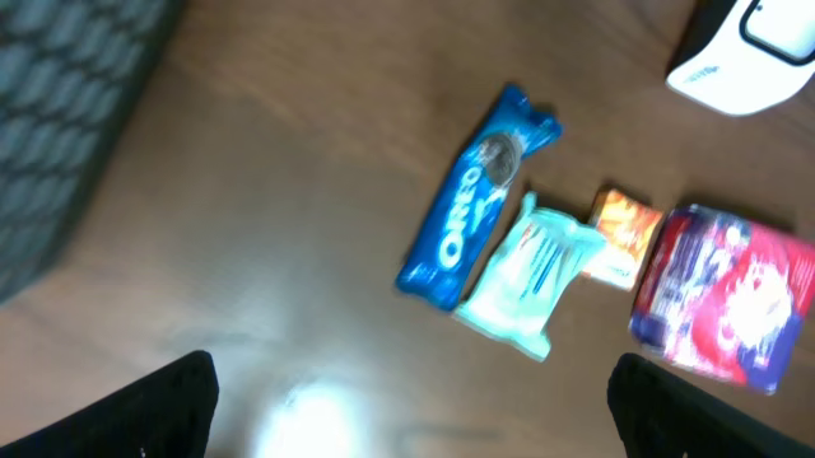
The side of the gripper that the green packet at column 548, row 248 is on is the right.
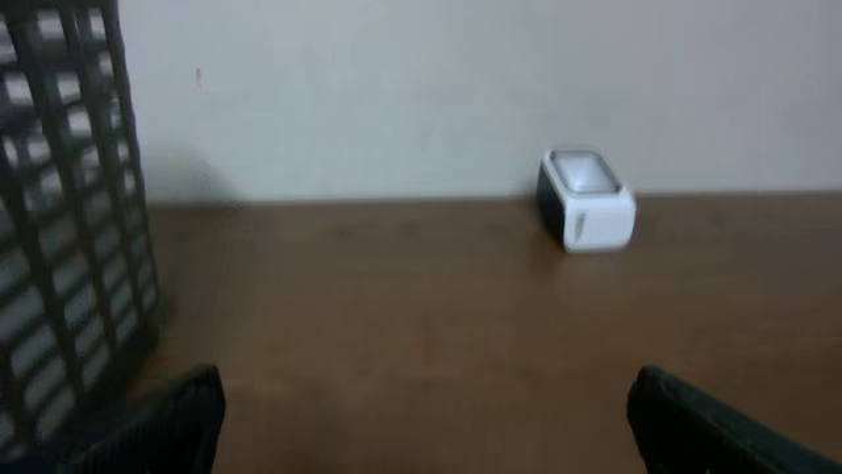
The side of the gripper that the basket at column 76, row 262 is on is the left.
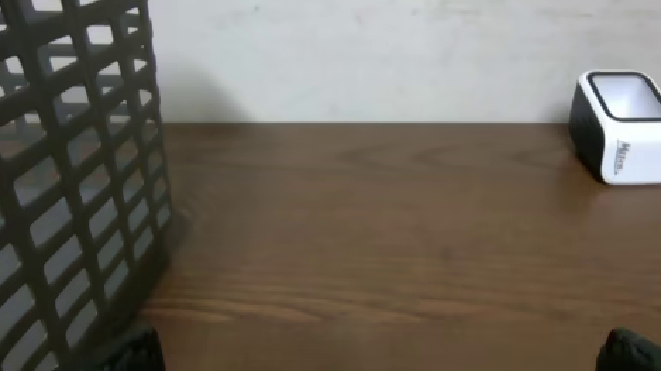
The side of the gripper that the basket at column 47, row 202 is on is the left.
